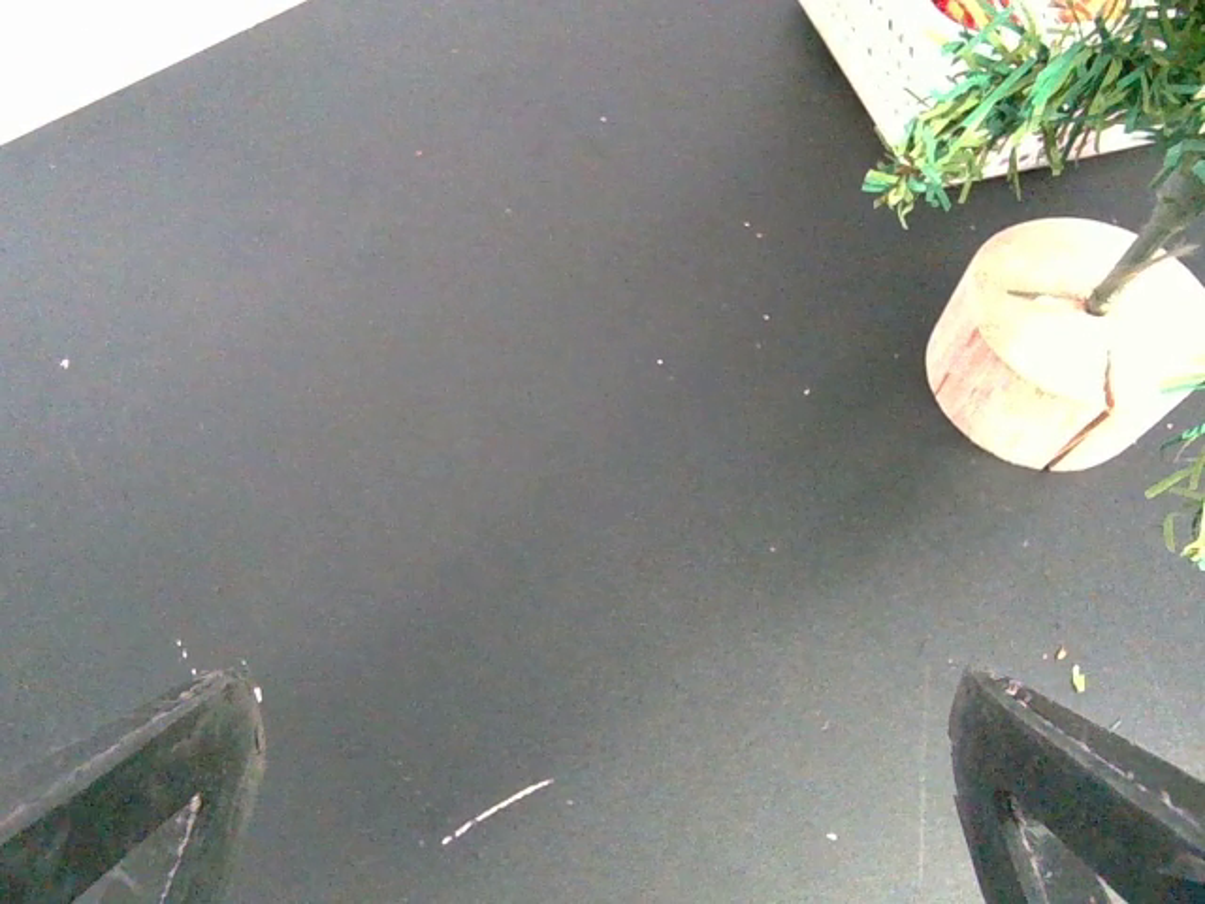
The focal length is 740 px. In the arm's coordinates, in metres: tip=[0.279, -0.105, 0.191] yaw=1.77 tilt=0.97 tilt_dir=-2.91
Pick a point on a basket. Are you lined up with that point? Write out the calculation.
Basket: at (885, 42)
Where the gripper would land if lowered vertically: (633, 819)
Offset right in the picture ≈ 0.143 m
Offset up in the picture ≈ 0.384 m
Picture right, in the arm's axes = (cos(yaw), sin(yaw)) = (cos(1.77), sin(1.77)) = (-0.198, 0.980)
Picture up, in the arm's axes = (-sin(yaw), cos(yaw)) = (-0.980, -0.198)
Move = offset right × picture right + offset up × picture up = 0.143 × (-0.198, 0.980) + 0.384 × (-0.980, -0.198) = (-0.405, 0.064) m
Target = tip + move = (0.279, -0.105) + (-0.405, 0.064) = (-0.126, -0.041) m
Length of the move = √((-0.405)² + 0.064²) = 0.410 m
Lined up (within 0.02 m)? 0.410 ≥ 0.02, so no
